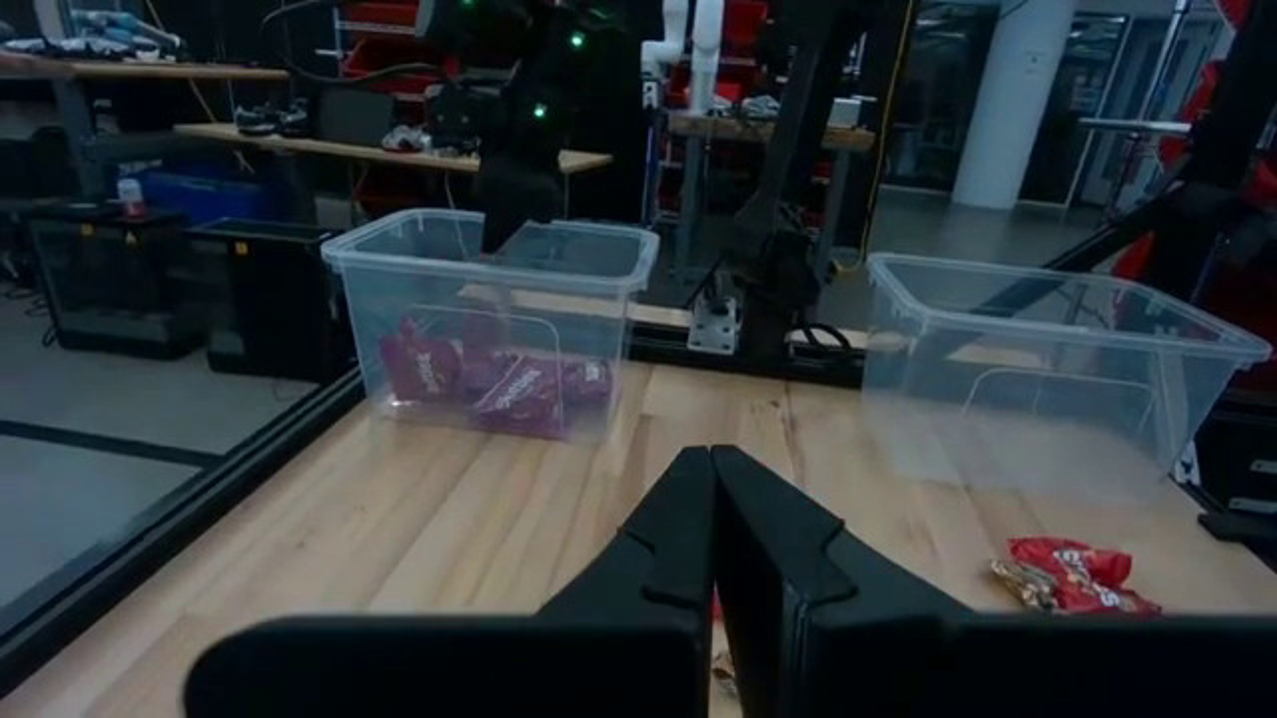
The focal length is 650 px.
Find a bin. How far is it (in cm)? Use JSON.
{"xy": [489, 336], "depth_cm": 51.2}
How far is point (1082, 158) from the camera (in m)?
4.615
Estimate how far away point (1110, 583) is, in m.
0.415
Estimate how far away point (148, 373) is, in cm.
236.3
